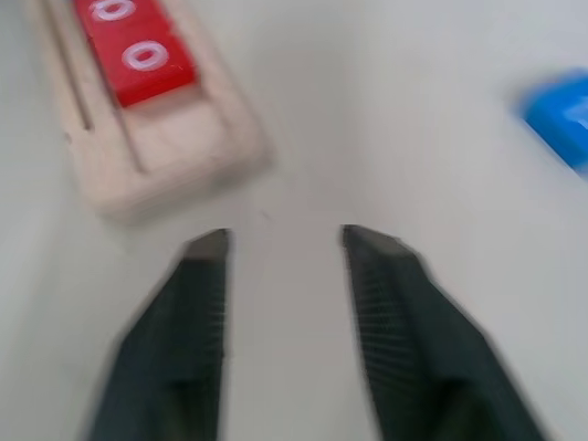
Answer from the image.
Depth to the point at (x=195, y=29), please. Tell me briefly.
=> The z-distance from the camera to the point at (x=195, y=29) is 7.0 inches.
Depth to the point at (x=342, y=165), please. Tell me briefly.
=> The z-distance from the camera to the point at (x=342, y=165) is 6.4 inches.
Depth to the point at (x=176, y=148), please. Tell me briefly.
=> The z-distance from the camera to the point at (x=176, y=148) is 6.2 inches.
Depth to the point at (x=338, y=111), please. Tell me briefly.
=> The z-distance from the camera to the point at (x=338, y=111) is 6.7 inches.
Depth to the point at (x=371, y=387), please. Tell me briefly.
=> The z-distance from the camera to the point at (x=371, y=387) is 3.3 inches.
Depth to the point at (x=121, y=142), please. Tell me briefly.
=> The z-distance from the camera to the point at (x=121, y=142) is 6.1 inches.
